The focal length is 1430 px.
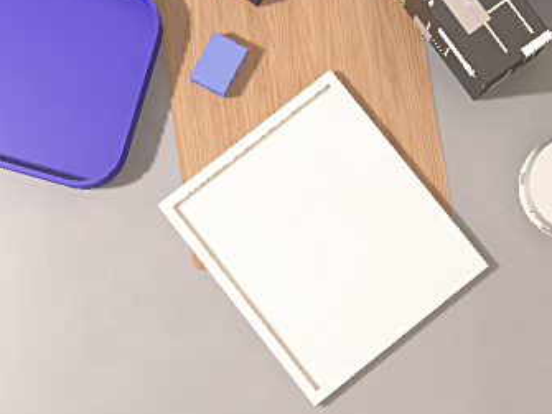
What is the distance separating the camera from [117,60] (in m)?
1.164

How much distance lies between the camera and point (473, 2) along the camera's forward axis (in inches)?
42.86

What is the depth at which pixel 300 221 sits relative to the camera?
1150mm

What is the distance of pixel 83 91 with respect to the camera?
1.162m

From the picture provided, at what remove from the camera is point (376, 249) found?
3.764 feet

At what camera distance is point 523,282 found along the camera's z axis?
114.7 centimetres

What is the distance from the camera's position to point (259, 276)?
1.147 metres

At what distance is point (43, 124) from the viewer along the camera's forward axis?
45.70 inches

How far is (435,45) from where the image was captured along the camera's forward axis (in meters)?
1.148
